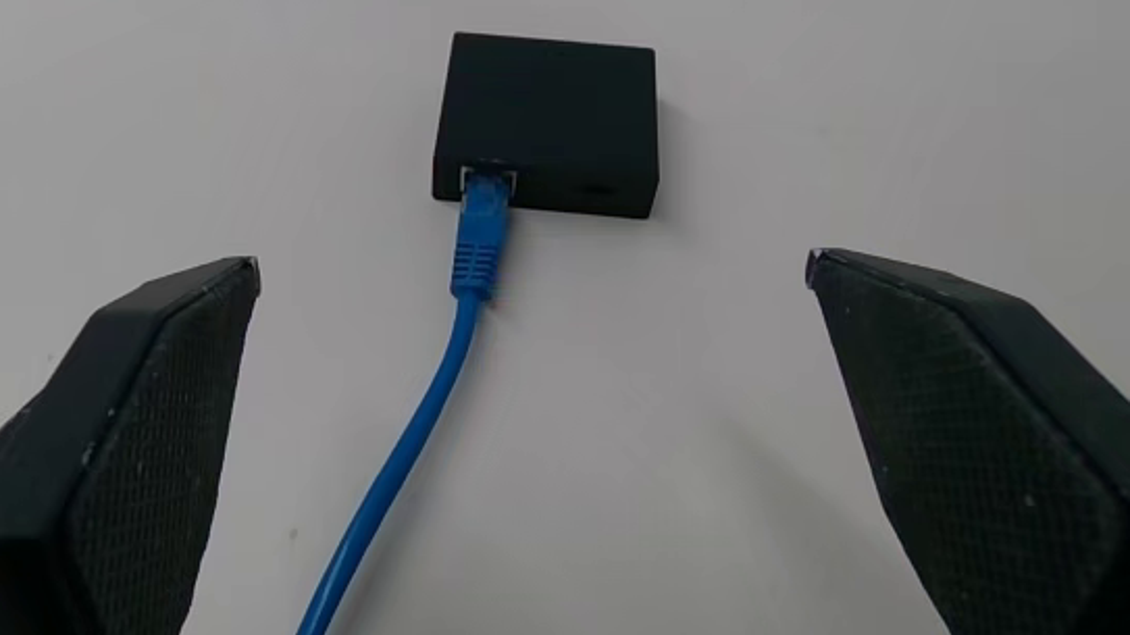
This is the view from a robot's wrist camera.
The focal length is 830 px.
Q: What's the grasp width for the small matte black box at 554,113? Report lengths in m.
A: Around 0.053 meters across.
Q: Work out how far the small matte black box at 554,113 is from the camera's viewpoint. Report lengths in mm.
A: I'd say 203 millimeters.
